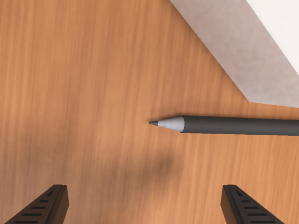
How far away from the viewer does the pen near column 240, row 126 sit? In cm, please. I'd estimate 19.6 centimetres.
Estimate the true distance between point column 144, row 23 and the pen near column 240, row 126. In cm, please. About 8.8 centimetres apart.
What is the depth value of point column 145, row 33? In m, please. It's 0.184 metres away.
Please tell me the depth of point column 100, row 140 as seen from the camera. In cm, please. Point column 100, row 140 sits about 18.4 centimetres away.
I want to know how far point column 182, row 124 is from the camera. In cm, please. Maybe 18.6 centimetres.
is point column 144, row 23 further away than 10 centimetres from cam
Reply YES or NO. YES.
